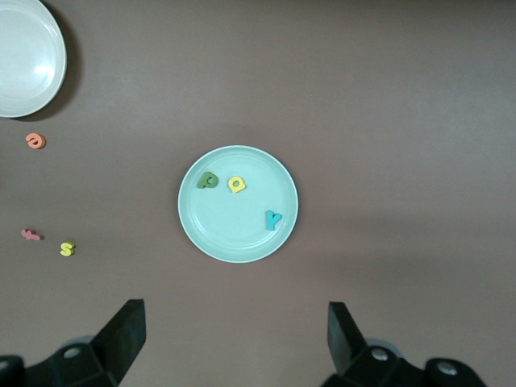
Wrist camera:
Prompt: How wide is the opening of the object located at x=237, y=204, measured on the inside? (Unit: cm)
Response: 18.9

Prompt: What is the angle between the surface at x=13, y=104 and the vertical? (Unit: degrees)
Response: 67

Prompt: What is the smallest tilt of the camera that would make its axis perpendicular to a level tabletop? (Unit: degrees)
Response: 9

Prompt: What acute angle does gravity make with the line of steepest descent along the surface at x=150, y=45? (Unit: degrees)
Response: 90

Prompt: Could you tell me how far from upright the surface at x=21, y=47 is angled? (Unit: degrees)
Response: 87

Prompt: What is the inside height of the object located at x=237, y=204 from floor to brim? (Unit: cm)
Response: 2.1

